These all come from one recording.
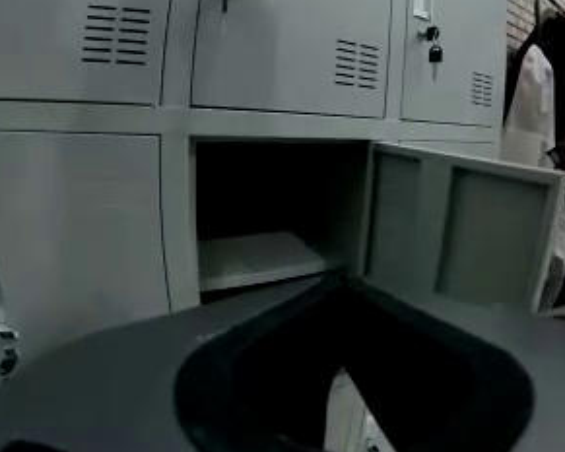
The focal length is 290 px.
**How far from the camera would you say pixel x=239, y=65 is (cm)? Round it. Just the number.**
29

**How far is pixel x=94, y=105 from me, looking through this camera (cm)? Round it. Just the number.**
27

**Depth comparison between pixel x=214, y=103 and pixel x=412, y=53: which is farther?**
pixel x=412, y=53

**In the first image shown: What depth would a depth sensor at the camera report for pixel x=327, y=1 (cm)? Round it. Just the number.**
29

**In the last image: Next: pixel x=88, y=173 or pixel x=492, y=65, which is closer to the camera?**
pixel x=88, y=173

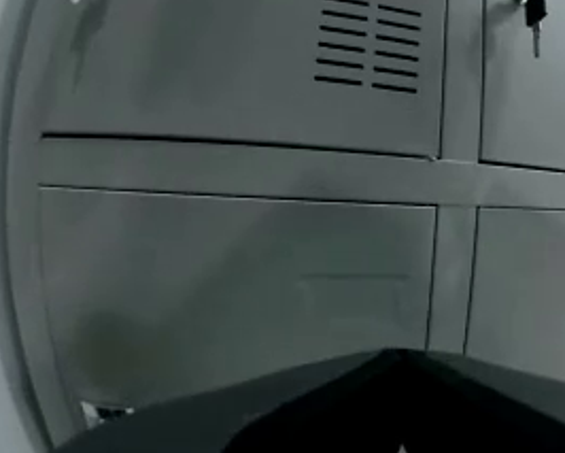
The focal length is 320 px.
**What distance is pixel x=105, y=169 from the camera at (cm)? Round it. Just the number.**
20

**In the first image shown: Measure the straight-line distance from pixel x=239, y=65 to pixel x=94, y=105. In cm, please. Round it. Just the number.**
16

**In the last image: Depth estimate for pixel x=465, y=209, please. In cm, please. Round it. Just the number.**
19

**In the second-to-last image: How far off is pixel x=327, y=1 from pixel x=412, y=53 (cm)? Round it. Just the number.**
16

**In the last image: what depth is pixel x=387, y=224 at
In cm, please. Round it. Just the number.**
19

